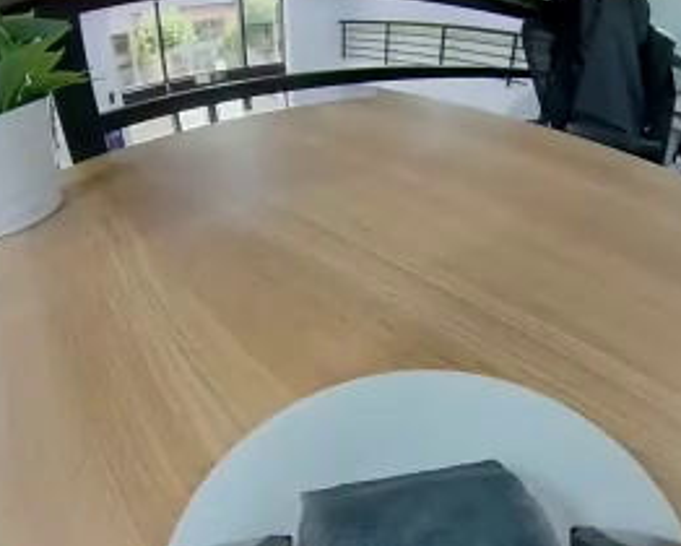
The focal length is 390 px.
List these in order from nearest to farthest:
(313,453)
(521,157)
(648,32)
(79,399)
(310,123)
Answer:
(313,453)
(79,399)
(521,157)
(310,123)
(648,32)

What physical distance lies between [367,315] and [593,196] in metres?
0.28

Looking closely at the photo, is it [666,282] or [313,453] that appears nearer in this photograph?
[313,453]

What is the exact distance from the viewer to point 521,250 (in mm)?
239

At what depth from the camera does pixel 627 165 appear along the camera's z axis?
1.439 ft

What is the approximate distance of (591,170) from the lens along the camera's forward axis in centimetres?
39.9

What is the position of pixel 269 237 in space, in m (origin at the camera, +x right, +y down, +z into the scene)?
(-0.047, -0.023, 0.266)

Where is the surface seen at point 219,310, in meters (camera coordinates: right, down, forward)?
(-0.061, 0.018, 0.202)

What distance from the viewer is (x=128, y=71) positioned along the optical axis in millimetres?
6268

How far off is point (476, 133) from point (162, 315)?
45.4 centimetres

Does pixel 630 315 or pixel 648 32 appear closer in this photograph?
pixel 630 315

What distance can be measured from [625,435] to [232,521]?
14.4 centimetres

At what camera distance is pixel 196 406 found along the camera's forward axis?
0.494 ft

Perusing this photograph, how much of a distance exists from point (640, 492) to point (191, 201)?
34.9cm

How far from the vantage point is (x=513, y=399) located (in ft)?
0.40

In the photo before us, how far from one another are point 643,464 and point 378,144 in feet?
1.35

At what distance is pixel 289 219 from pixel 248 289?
0.282ft

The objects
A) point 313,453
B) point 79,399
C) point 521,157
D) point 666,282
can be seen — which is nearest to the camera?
point 313,453

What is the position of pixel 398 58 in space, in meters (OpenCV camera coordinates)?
(0.967, -4.169, 7.347)

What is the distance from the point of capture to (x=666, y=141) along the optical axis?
0.99 metres

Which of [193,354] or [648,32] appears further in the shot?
[648,32]

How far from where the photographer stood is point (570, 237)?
254mm

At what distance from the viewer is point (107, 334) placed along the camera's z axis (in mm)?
195
